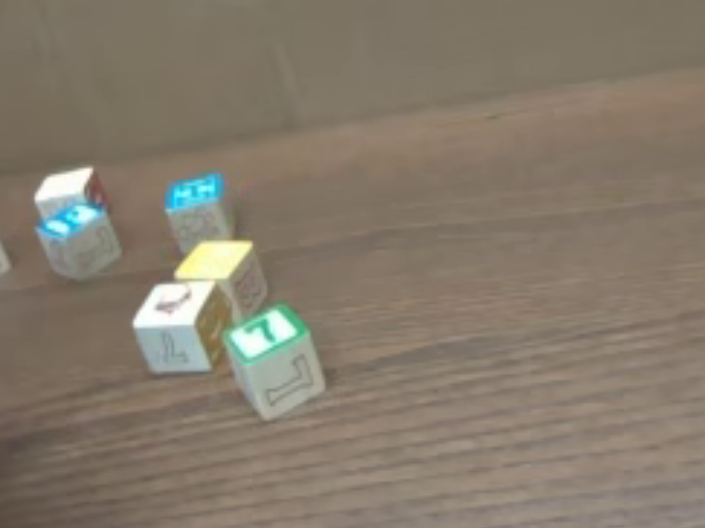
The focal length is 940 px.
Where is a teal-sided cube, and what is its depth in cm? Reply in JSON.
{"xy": [195, 198], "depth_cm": 51.6}
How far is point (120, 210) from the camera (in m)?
0.597
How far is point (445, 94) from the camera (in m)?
0.638
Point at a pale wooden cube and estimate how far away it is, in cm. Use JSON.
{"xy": [184, 317], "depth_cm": 41.6}
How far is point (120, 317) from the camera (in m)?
0.482
